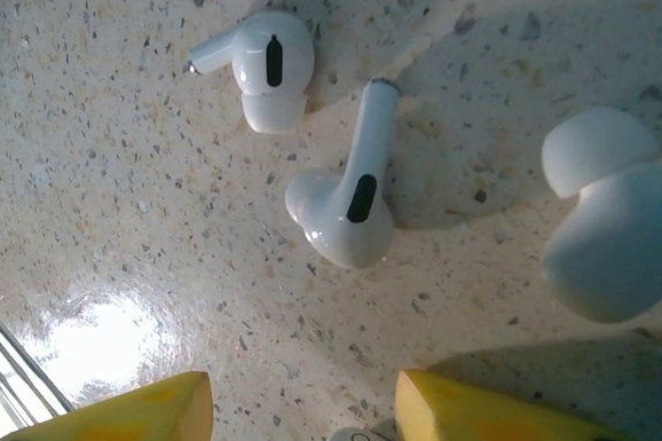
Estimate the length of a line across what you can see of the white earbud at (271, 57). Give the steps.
Physical size ≈ 1.6 cm
Opposite edges: (242, 89), (303, 24)
Size in pixels = √((303 − 242)² + (89 − 24)²) = 89 px
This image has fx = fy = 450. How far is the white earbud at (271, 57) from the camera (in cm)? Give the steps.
Depth = focal length × physical size ÷ size in pixels = 450 × 1.6 ÷ 89 = 8.1 cm
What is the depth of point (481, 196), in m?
0.074
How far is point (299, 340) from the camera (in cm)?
10.8
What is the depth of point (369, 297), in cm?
9.3
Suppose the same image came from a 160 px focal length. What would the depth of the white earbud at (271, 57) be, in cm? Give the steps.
Depth = focal length × physical size ÷ size in pixels = 160 × 1.6 ÷ 89 = 2.9 cm
